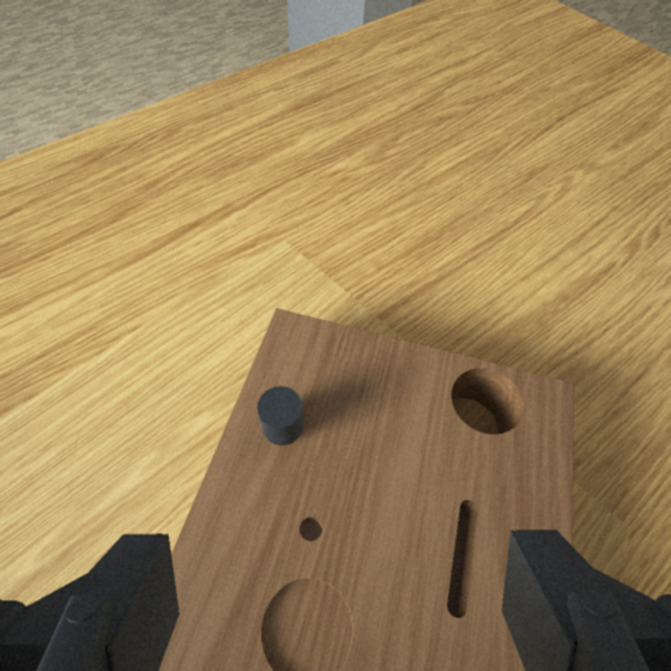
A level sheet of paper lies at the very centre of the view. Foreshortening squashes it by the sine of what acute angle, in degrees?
About 58°
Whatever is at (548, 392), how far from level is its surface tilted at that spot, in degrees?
About 0°
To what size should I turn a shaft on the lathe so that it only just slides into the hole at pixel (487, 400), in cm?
About 4 cm
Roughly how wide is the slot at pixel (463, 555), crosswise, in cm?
About 1 cm
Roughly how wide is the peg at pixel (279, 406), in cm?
About 2 cm
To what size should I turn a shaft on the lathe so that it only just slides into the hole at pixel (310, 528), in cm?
About 1 cm
